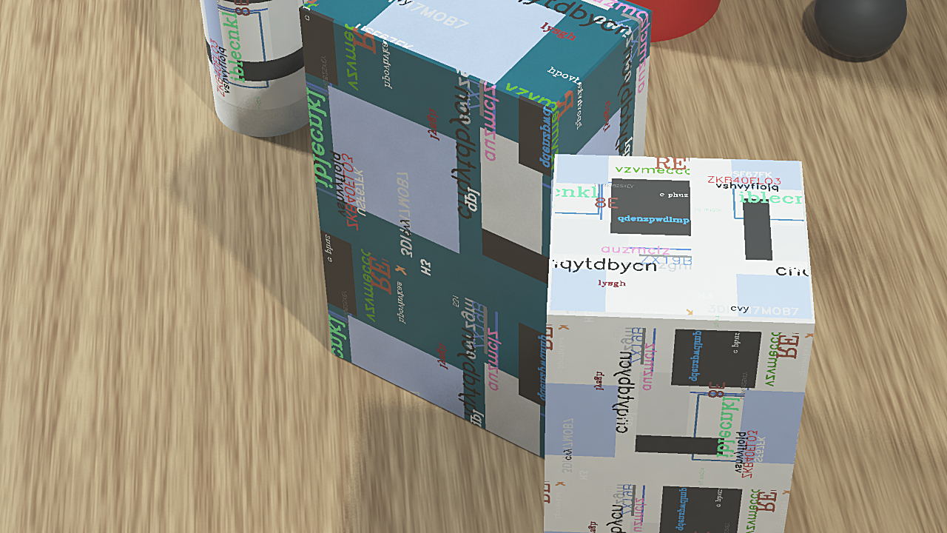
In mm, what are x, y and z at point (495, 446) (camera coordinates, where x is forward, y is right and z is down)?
(719, 8, 65)

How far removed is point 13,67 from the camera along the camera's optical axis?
0.88 meters

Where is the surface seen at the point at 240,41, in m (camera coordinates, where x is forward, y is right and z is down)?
(0.809, -0.095, -0.092)

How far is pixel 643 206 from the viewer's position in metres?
0.53

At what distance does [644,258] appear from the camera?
0.51 m

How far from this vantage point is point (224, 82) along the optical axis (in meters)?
0.83

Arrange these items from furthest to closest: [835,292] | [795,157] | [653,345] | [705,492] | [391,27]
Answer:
[795,157] → [835,292] → [391,27] → [705,492] → [653,345]

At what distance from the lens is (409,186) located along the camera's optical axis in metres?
0.66

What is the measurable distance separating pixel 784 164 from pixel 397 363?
23.4 cm

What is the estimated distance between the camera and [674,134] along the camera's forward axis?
84.1 centimetres

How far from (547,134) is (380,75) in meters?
0.06

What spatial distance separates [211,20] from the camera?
810 millimetres

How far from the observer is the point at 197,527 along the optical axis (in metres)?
0.69

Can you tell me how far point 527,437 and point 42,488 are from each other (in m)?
0.17

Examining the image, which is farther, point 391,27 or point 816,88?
point 816,88

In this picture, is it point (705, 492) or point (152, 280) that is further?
point (152, 280)

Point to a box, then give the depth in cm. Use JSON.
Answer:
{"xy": [459, 180], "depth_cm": 64.5}

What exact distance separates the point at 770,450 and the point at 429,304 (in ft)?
0.64
